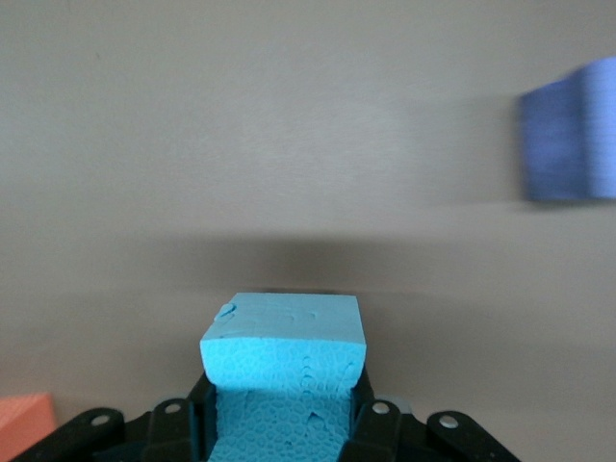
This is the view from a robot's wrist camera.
Operator: When you look at this photo, can you tell me which of the two, pixel (243, 31) or the purple cube @ (570, 135), is positioned farther away from the camera that took it? Use a full sentence.
Robot: Between pixel (243, 31) and the purple cube @ (570, 135), the object deeper in the scene is pixel (243, 31).
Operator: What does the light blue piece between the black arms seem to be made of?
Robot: Foam or soft rubber, it seems
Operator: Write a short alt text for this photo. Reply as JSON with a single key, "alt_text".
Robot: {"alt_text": "Close view of a gripper with a light blue textured piece at the bottom, a blurry darker blue object at the right and an orange object in the lower left corner, against a plain grey surface."}
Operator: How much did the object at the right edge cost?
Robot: Can't tell from a photo
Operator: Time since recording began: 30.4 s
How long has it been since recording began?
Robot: 30.4 s
Operator: Which sits further from the lens, pixel (255, 384) or pixel (200, 307)? Use a full sentence.
Robot: Of pixel (200, 307) and pixel (255, 384), the more remote from the camera is pixel (200, 307).
